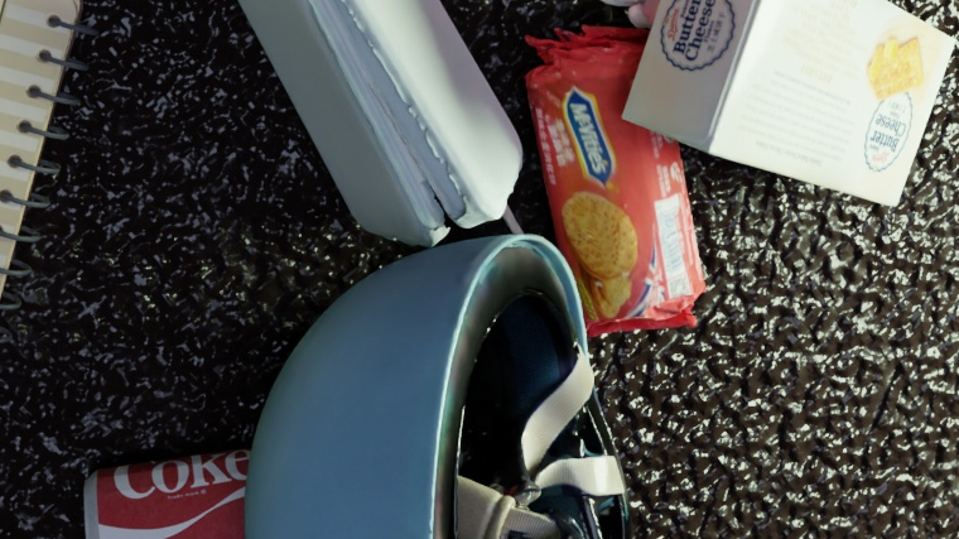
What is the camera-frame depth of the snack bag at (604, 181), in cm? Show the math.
Edges: (586, 25), (645, 328)
True size across the view ~ 16.8 cm
Size in pixels = sqrt((645 - 586)**2 + (328 - 25)**2) = 309 px
Focal length ~ 1160 px
Depth = focal length * true size / size in pixels = 1160 * 16.8 / 309 = 63.1 cm
